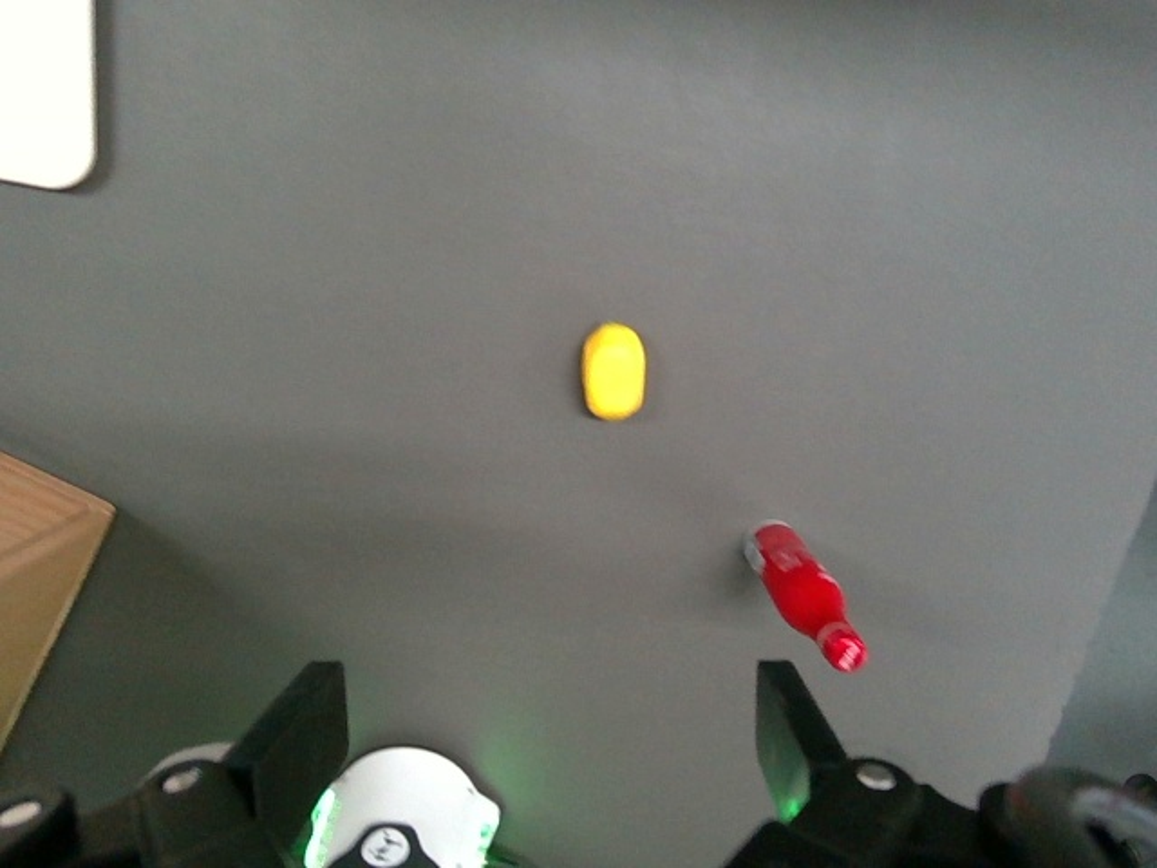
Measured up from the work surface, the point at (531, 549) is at 0.000m.
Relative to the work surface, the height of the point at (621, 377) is 0.041m.
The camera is 0.598m above the work surface.
